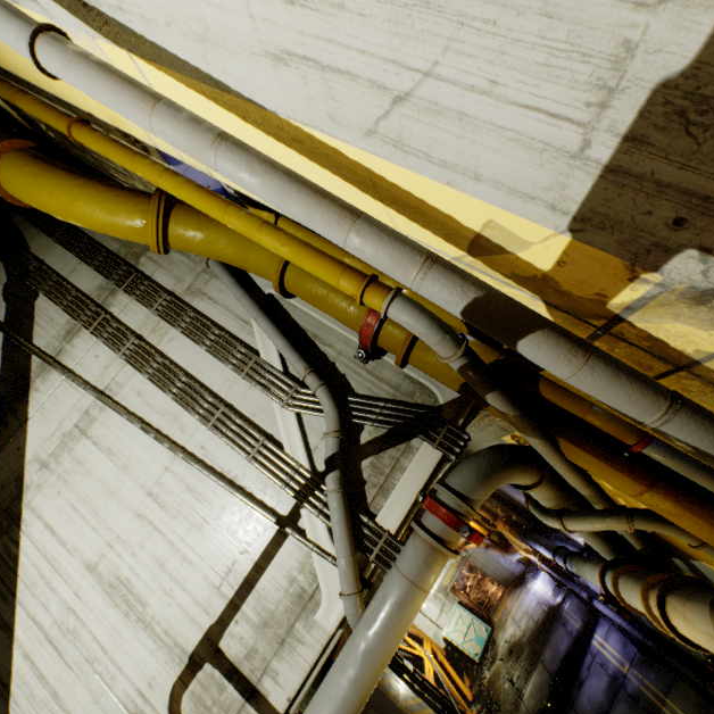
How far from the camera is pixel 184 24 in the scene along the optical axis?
2186mm

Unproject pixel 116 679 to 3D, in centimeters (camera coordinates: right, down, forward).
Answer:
(-319, 428, 485)

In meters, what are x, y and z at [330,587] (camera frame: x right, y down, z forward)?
(-0.35, 2.97, 4.71)

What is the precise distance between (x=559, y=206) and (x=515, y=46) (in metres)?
0.72

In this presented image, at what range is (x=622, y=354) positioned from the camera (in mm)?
2424

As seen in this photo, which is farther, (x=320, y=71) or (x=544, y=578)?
(x=544, y=578)

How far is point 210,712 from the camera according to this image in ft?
15.0

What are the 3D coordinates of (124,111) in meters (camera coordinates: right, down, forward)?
(-1.53, -1.61, 2.38)

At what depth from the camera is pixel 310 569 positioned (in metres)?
4.90

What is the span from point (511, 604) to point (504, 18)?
917 inches

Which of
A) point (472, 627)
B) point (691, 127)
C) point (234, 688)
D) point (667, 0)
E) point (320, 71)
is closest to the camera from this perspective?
point (667, 0)

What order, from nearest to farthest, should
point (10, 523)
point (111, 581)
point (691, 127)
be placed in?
point (691, 127), point (111, 581), point (10, 523)

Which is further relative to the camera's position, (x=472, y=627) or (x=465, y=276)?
(x=472, y=627)

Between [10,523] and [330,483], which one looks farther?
[10,523]

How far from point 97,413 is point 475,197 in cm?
668

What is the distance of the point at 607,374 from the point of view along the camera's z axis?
1.96 meters

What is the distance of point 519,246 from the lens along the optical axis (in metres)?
2.12

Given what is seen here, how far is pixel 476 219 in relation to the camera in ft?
7.03

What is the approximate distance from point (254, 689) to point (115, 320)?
19.9 ft

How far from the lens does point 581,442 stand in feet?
13.4

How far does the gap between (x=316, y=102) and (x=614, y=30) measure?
151 cm

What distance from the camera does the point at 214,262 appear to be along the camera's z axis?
6138 millimetres

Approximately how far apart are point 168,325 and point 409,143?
571 cm
